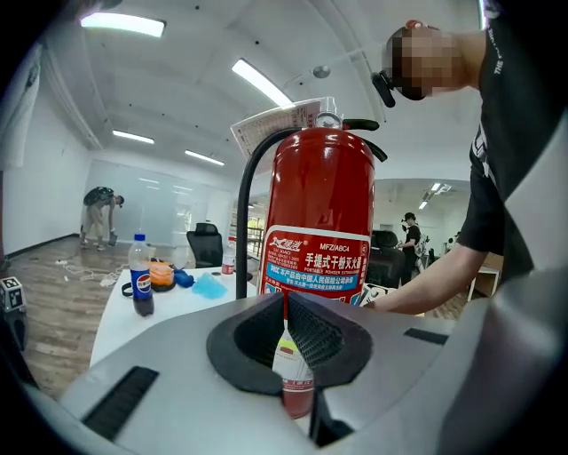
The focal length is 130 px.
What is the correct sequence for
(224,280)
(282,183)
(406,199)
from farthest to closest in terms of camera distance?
(406,199), (224,280), (282,183)

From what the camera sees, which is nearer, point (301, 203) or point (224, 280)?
point (301, 203)

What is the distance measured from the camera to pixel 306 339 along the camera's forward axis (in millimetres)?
81

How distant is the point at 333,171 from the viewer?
0.108 m

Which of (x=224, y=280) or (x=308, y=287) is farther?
(x=224, y=280)

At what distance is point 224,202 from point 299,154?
592.0 cm

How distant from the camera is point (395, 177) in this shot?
1966mm

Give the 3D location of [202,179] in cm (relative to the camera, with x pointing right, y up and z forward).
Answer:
(-319.6, 188.5, 457.0)

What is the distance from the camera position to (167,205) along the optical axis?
3.663m

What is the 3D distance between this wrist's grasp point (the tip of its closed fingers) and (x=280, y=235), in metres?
0.048

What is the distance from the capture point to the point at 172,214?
150.46 inches

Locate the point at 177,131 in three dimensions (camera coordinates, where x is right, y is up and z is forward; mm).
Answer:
(-3424, 3061, 3006)

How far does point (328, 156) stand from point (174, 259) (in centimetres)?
491.1

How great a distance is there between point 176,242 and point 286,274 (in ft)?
17.928

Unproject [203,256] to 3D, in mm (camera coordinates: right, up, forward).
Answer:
(-1019, -361, 1510)

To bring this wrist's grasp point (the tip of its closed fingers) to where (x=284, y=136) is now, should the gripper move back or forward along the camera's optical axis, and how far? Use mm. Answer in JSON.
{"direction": "forward", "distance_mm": 60}

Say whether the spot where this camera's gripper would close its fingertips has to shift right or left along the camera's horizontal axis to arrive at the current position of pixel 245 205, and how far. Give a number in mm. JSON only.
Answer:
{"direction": "left", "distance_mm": 57}

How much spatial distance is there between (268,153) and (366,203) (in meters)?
0.170

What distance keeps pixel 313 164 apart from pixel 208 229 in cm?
195.3

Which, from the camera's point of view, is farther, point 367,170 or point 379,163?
point 379,163

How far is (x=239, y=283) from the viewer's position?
0.486 feet

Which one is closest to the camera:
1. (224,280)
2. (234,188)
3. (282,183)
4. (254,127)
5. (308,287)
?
(308,287)

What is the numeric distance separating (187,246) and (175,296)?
16.331 ft

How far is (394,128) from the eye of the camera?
185.4cm

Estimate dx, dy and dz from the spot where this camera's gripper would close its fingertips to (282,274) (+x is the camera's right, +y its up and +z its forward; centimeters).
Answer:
(-1.0, 1.3, 0.2)

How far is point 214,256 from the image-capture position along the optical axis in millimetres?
1647

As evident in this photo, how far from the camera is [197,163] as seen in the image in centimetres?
431.9
